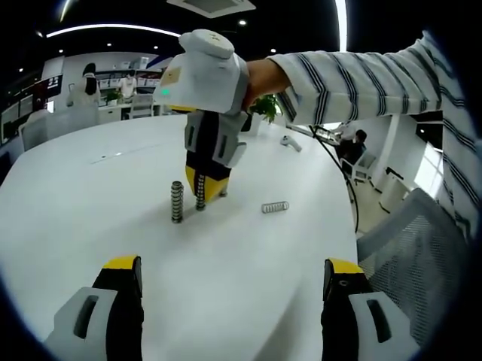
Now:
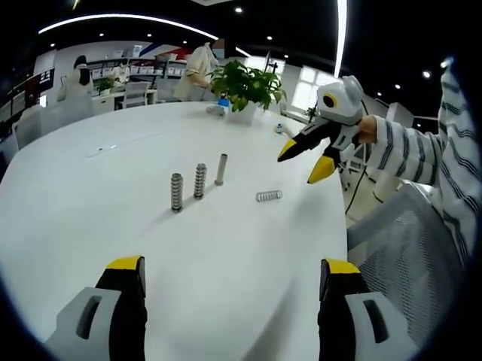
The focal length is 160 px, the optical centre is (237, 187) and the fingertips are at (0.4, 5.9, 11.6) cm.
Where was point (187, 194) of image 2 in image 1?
[189, 205]
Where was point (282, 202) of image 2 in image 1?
[288, 213]
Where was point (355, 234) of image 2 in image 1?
[365, 244]
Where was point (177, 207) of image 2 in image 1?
[177, 218]
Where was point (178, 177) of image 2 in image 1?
[179, 185]
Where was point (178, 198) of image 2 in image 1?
[179, 207]
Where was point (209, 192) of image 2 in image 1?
[212, 203]
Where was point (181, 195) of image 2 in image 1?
[182, 204]
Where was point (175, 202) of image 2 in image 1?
[175, 212]
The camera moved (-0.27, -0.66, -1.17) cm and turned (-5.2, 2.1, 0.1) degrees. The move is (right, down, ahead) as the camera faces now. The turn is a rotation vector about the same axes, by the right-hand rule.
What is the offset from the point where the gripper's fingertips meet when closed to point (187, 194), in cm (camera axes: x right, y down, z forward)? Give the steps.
Match in image 1: (189, 205)
Lens distortion: small
Corrected for the turn = (189, 205) rotated by (5.2, -2.1, -0.1) degrees = (183, 191)
Disparity in x = 183 - 187 = -4 px, too small to triangulate
Depth by eye ≈ 25.2 cm
Right of the camera ≈ -8.1 cm
Down from the camera ≈ 1.2 cm
From the fingertips = (right, down, depth) - fingertips = (-8.1, 1.2, 25.2) - (0.4, 5.9, 11.6) = (-8.5, -4.7, 13.6) cm
If I closed now, would that point be between the fingertips? no
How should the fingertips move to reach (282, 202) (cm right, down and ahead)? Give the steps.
Match in image 1: (288, 213)
Lens distortion: small
Corrected for the turn = (288, 213) rotated by (5.2, -2.1, -0.1) degrees = (281, 198)
Disparity in y = 198 - 202 = -4 px, too small to triangulate
Depth by eye ≈ 29.1 cm
Right of the camera ≈ 8.4 cm
Down from the camera ≈ 2.8 cm
From the fingertips = (right, down, depth) - fingertips = (8.4, 2.8, 29.1) - (0.4, 5.9, 11.6) = (8.0, -3.1, 17.5) cm
If I closed now, would that point be between the fingertips? no
